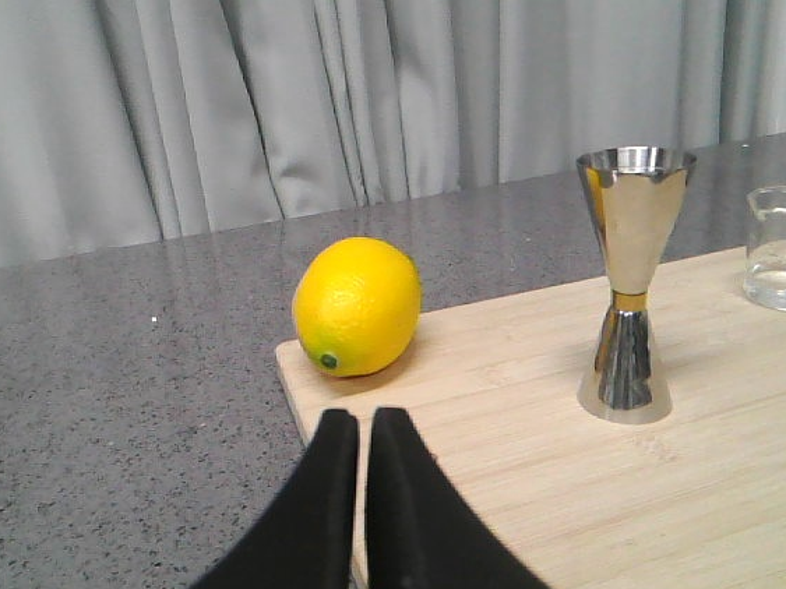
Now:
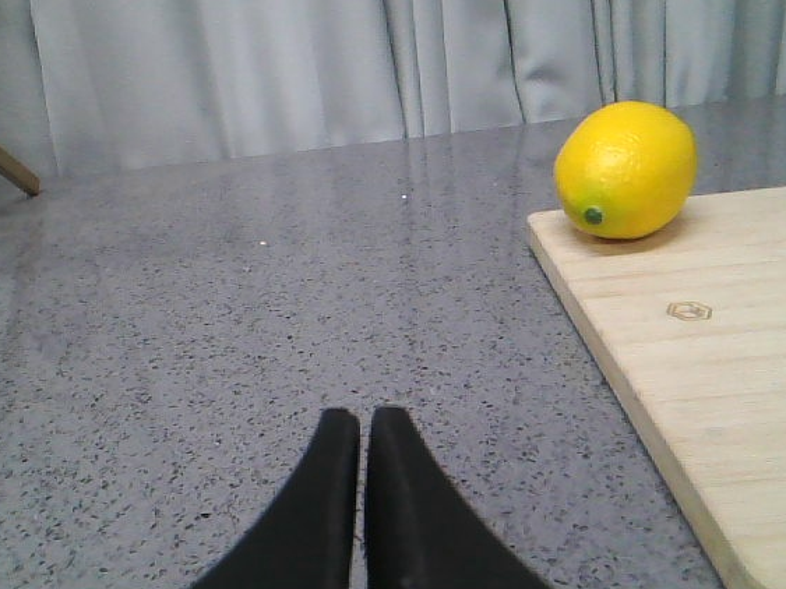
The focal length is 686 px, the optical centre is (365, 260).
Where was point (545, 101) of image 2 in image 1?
[300, 196]
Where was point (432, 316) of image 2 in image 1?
[171, 486]
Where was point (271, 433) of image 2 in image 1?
out of view
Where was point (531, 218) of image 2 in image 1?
[278, 350]
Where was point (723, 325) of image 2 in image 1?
hidden
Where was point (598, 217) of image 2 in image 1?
[333, 362]
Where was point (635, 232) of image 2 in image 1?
[370, 369]
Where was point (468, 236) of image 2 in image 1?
[219, 368]
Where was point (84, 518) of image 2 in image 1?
out of view
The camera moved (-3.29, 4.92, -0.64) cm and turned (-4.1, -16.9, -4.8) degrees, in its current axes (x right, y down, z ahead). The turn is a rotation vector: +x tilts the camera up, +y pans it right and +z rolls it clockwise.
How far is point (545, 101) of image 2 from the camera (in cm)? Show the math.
Match in image 1: (300, 196)
Lens distortion: small
With the camera's turn undone = (300, 196) rotated by (4.1, 16.9, 4.8) degrees = (513, 148)
Parallax in y = 148 - 101 = 47 px
Pixels from centre = 148 - 260 = -112 px
Depth = (focal length * move down - pixels from centre * move ahead) / parallax = (686 * 4.92 - (-112) * (-0.64)) / 47 = (3375.12 - 71.68) / 47 = 3303.44 / 47 = 70.3 cm
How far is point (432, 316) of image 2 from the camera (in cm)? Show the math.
Match in image 1: (171, 486)
Lens distortion: small
With the camera's turn undone = (171, 486) rotated by (4.1, 16.9, 4.8) degrees = (365, 417)
Parallax in y = 417 - 316 = 101 px
Pixels from centre = 417 - 260 = 157 px
Depth = (focal length * move down - pixels from centre * move ahead) / parallax = (686 * 4.92 - 157 * (-0.64)) / 101 = (3375.12 - (-100.48)) / 101 = 3475.6 / 101 = 34.4 cm
